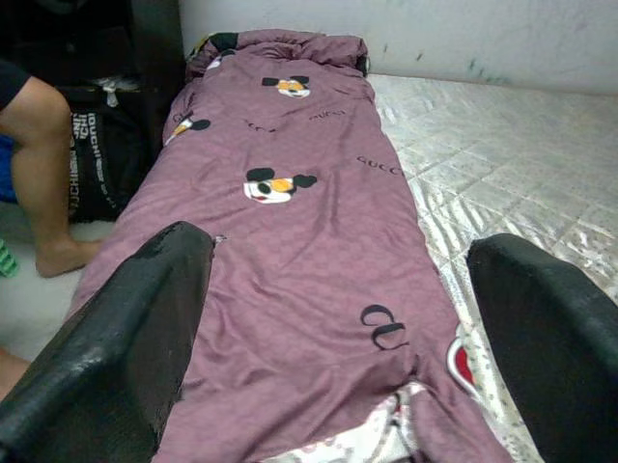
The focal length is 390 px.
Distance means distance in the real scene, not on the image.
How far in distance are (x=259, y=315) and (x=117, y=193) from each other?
883mm

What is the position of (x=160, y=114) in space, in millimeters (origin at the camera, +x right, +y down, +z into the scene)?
(-446, -348, 1194)

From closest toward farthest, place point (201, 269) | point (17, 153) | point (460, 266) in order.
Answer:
point (201, 269) < point (460, 266) < point (17, 153)

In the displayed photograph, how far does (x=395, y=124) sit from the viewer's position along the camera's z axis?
1045 mm

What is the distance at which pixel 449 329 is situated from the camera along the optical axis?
476mm

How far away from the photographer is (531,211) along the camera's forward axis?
0.770 metres

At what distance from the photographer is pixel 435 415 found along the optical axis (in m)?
0.361

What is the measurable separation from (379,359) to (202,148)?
1.923 ft

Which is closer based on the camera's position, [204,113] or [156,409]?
[156,409]

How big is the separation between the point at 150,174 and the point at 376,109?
60.1 centimetres

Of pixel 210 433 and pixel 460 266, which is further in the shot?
pixel 460 266

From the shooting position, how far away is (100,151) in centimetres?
112.3

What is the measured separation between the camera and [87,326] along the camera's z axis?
0.195 ft

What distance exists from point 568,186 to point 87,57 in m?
1.192

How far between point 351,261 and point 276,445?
0.939 ft

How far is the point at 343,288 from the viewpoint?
536 millimetres

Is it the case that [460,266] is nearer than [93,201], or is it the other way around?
[460,266]

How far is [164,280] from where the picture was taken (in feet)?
0.232

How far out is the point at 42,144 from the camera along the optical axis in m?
0.859

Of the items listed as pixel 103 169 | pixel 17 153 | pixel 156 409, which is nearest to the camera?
pixel 156 409

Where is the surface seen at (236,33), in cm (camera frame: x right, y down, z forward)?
(-23.3, -63.8, 127.9)

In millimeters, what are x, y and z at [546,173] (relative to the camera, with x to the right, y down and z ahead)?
(549, -129, 903)

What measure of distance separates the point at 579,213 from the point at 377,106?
1.943 feet
